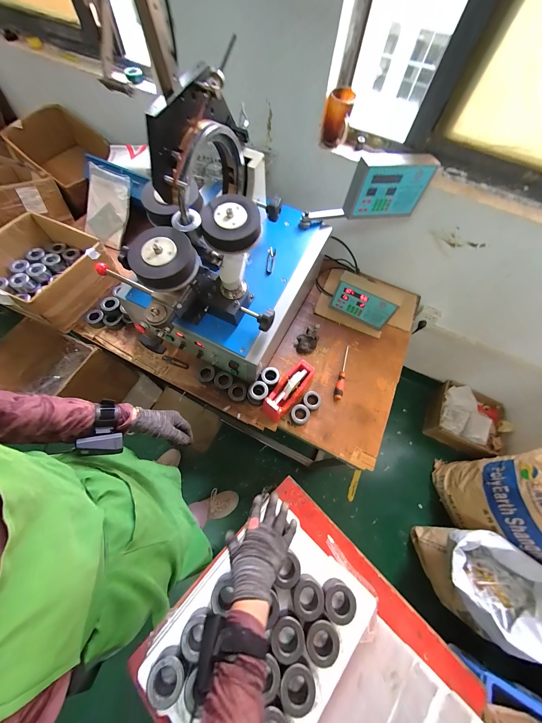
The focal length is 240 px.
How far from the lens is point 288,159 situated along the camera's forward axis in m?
0.883

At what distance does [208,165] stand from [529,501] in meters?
1.733

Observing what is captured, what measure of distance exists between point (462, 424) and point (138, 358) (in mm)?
1587

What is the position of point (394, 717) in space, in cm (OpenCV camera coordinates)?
(19.0, 54.9, 37.4)

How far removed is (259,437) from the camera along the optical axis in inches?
53.55

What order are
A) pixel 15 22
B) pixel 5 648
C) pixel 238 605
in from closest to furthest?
pixel 5 648 < pixel 238 605 < pixel 15 22

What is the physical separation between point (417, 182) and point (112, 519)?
3.535 feet

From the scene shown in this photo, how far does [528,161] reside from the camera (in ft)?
2.294

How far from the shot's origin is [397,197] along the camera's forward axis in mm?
738

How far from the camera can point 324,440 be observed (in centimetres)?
76.9

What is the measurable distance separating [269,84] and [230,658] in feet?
4.087

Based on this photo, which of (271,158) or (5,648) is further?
(271,158)

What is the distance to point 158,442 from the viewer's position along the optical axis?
132.5 cm

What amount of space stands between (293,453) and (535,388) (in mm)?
1231

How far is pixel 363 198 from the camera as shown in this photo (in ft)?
2.363

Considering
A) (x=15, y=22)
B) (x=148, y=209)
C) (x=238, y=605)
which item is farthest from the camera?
(x=15, y=22)

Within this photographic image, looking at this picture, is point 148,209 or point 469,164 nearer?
point 148,209

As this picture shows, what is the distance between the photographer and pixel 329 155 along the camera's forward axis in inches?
33.25

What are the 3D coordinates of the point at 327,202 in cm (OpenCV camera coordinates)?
(23.5, -65.7, 100.3)

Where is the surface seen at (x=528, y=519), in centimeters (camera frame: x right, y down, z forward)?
(93.3, 57.3, 87.8)

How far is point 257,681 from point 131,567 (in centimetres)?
23.9

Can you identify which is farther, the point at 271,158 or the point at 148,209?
the point at 271,158

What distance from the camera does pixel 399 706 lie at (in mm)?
379
